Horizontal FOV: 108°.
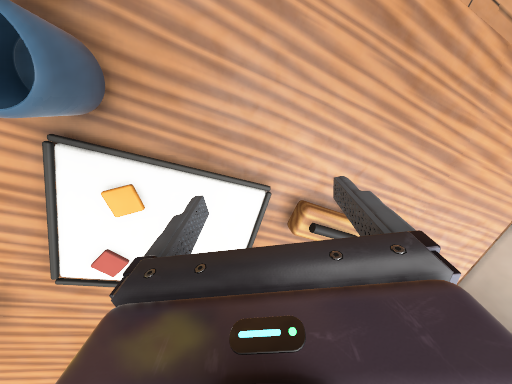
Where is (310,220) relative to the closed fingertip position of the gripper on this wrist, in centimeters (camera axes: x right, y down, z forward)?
(7.5, 4.1, 12.7)

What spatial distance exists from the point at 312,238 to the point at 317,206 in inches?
2.10

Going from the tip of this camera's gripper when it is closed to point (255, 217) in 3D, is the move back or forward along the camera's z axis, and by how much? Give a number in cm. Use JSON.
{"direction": "forward", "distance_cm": 13.3}

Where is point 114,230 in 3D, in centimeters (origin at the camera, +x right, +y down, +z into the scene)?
(-19.5, 5.3, 25.8)

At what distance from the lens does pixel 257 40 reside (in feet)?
0.711

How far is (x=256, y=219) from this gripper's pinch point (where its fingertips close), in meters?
0.155

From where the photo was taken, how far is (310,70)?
0.240 meters

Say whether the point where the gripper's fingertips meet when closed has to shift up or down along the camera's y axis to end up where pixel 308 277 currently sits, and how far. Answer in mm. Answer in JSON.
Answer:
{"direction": "down", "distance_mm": 24}

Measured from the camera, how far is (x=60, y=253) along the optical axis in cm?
25.6

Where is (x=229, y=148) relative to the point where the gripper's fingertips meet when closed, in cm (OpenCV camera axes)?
(-4.7, -6.4, 9.4)

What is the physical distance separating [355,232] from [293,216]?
11.3 centimetres

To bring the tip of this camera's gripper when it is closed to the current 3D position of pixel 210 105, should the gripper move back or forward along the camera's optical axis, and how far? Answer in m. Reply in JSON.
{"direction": "forward", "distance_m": 0.069}

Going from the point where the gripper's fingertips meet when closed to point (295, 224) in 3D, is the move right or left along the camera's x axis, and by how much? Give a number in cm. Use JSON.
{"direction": "right", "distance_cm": 5.3}

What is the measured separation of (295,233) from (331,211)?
0.074 m

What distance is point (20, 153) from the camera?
8.40 inches

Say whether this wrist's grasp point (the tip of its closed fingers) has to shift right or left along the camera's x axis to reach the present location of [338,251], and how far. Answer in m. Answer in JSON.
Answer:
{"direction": "right", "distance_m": 0.020}

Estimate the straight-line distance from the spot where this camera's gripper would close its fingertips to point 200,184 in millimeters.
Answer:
128

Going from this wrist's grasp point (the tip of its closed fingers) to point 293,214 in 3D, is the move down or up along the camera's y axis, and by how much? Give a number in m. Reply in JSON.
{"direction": "down", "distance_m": 0.034}

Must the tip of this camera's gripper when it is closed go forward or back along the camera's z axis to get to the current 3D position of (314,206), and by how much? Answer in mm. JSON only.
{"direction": "forward", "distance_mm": 135}

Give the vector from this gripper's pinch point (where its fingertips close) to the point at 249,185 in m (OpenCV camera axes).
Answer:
(-0.020, -0.013, 0.105)
